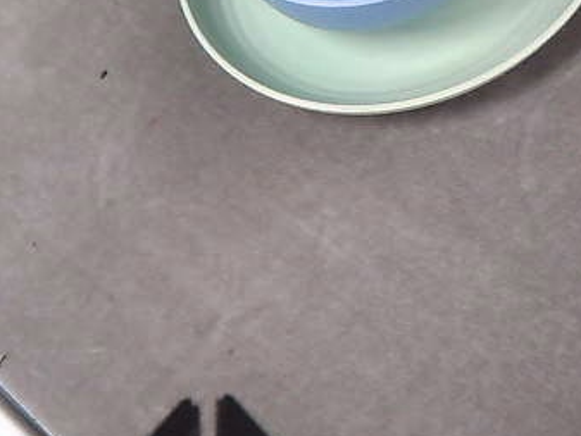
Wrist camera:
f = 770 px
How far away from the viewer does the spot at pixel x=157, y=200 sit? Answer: Around 37.1 cm
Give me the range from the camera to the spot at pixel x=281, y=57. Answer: Around 38.0 cm
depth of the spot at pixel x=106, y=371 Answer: Around 34.5 cm
